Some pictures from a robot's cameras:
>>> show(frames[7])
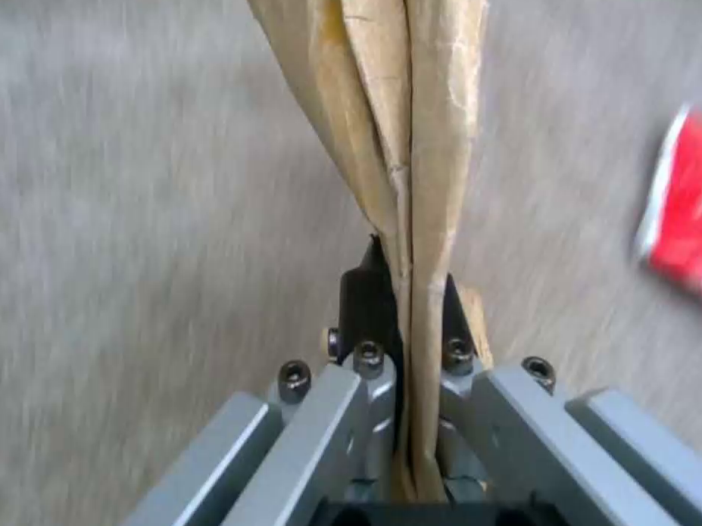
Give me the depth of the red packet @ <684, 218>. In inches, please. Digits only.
9.4
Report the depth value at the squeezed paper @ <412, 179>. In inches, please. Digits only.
3.7
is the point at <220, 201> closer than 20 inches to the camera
yep
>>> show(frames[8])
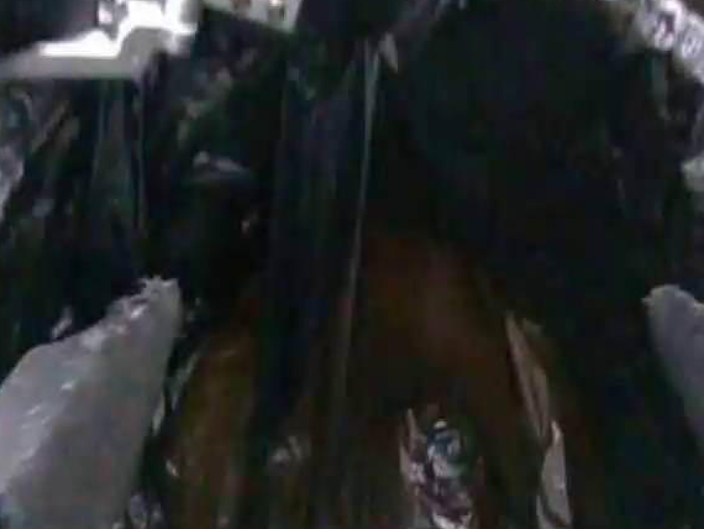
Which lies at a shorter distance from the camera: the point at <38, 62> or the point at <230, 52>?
point at <38, 62>
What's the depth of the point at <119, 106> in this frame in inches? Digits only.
6.8
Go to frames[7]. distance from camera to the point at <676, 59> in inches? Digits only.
14.5
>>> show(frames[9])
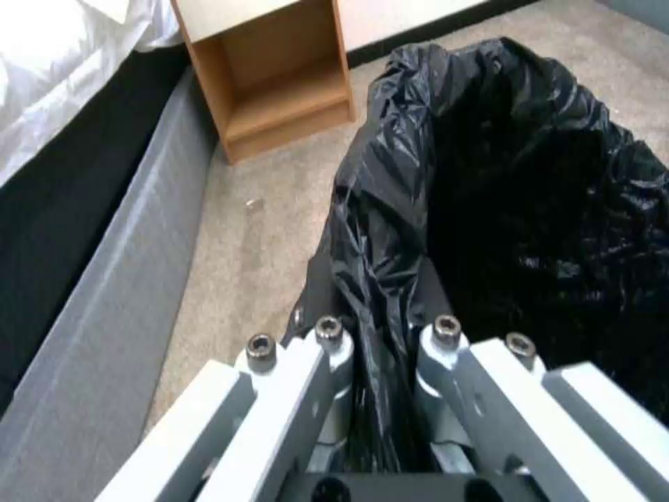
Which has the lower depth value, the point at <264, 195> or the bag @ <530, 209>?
bag @ <530, 209>
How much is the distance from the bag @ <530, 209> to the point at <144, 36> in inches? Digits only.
35.5
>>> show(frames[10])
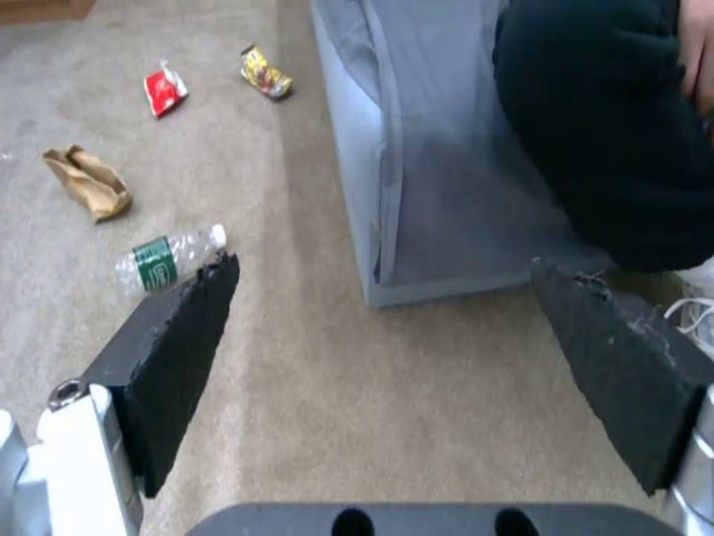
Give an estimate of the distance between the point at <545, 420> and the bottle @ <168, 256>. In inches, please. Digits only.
24.7
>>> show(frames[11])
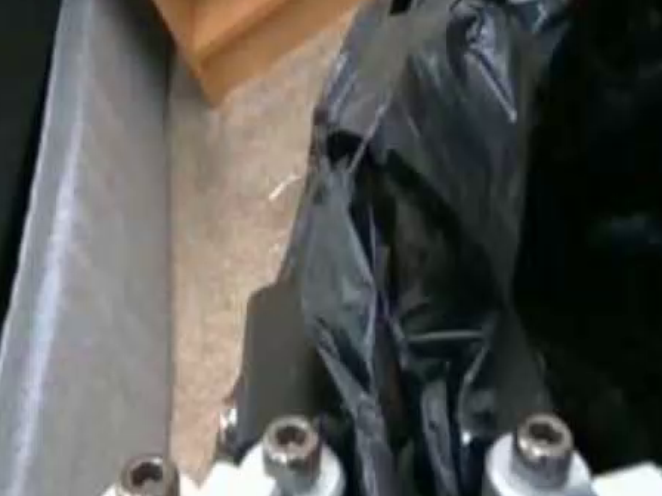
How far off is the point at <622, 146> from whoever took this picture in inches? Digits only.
7.5
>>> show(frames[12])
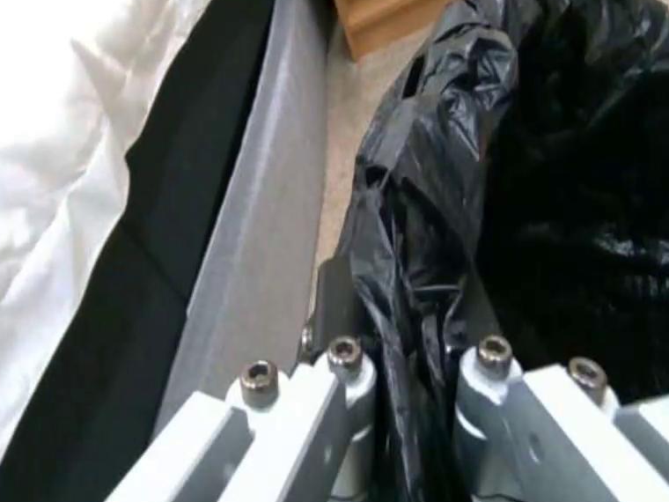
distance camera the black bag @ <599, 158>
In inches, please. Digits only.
7.2
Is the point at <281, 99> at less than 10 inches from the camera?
nope
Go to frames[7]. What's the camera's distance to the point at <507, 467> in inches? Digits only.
3.0
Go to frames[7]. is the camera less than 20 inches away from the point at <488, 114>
yep
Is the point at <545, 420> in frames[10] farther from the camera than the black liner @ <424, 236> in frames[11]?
yep
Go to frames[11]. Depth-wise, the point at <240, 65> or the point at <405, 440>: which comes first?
point at <405, 440>
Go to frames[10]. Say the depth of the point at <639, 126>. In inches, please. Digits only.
12.5
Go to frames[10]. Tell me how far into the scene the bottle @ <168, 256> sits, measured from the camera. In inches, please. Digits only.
24.2
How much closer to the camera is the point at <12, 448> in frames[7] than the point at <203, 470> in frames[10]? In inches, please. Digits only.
14.7
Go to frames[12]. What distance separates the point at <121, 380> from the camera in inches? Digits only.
14.7
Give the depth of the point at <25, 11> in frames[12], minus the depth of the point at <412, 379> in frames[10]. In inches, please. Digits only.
-10.5
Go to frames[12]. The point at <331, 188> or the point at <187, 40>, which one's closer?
point at <187, 40>
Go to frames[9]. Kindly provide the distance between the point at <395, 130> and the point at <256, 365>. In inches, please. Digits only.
3.3
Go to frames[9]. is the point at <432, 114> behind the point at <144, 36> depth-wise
nope
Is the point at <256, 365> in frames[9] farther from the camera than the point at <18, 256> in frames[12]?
nope
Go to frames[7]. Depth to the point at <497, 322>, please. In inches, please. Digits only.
7.2
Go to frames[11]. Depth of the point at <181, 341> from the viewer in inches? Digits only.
30.1
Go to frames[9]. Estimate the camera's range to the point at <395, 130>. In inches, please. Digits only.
5.2
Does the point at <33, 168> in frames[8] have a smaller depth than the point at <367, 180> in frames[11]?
nope
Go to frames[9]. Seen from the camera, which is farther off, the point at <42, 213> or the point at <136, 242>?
point at <136, 242>
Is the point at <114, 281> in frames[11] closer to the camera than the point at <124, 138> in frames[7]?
nope
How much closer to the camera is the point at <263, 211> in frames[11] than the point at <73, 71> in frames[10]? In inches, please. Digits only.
10.9
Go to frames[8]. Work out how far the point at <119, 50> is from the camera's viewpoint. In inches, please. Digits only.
5.9
